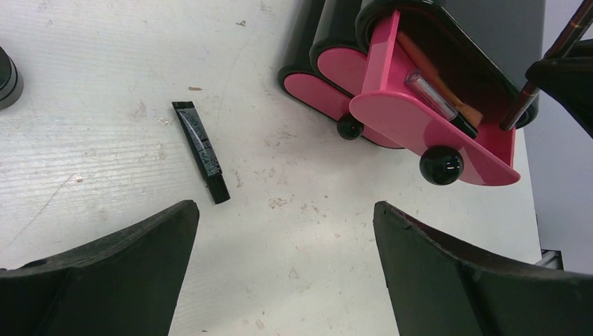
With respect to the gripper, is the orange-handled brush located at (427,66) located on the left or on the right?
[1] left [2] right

2

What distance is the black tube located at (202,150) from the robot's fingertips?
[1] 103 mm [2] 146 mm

2

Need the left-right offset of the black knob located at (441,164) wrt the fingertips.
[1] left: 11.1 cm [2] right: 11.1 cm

2

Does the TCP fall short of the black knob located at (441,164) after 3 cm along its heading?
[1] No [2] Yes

2

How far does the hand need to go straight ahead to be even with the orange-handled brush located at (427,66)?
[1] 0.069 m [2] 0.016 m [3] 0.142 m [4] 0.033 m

3

